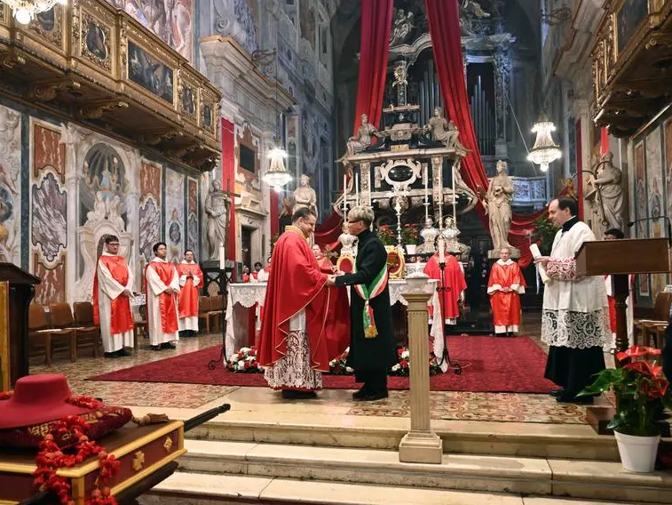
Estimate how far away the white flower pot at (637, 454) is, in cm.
333.8
